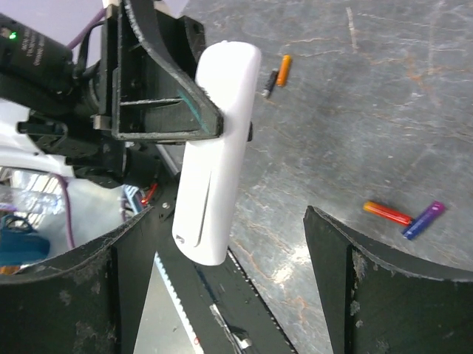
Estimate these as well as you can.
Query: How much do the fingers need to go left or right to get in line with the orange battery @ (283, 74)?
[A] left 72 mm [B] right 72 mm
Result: B
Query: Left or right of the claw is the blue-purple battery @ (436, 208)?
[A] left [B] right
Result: B
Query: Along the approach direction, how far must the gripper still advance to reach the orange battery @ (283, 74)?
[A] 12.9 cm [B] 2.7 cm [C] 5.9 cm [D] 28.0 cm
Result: D
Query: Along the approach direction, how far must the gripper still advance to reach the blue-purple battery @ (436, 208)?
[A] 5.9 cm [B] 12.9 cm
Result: A
